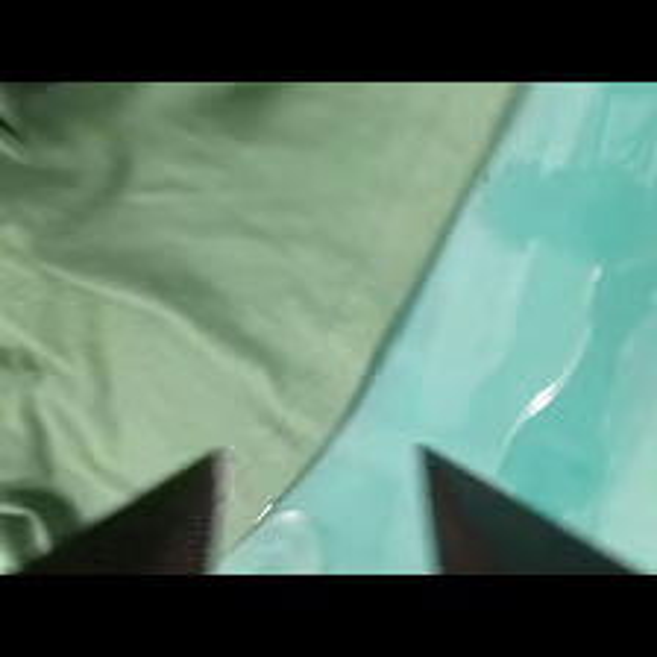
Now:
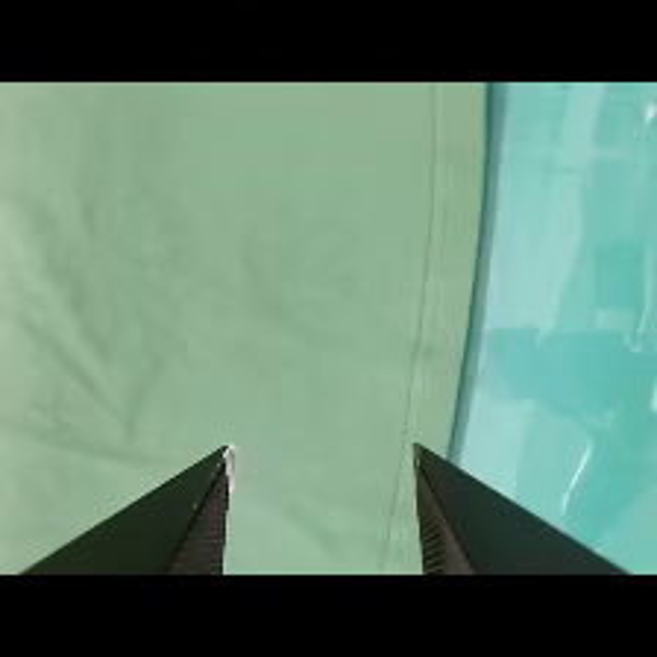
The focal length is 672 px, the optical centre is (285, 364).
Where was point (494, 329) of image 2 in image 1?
out of view
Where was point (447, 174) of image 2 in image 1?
out of view
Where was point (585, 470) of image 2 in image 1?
out of view
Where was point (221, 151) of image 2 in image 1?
out of view
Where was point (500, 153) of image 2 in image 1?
out of view
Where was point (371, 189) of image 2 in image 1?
out of view
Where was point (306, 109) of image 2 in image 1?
out of view
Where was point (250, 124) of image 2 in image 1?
out of view
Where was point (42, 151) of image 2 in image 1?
out of view
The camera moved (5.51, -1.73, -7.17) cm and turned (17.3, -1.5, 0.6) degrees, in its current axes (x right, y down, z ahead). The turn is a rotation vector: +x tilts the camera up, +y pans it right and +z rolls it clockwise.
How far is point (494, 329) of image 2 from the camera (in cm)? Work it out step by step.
Same point in image 1: out of view, so can't triangulate
Estimated depth ≈ 32.3 cm
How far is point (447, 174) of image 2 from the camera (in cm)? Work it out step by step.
Same point in image 1: out of view, so can't triangulate
Estimated depth ≈ 32.0 cm
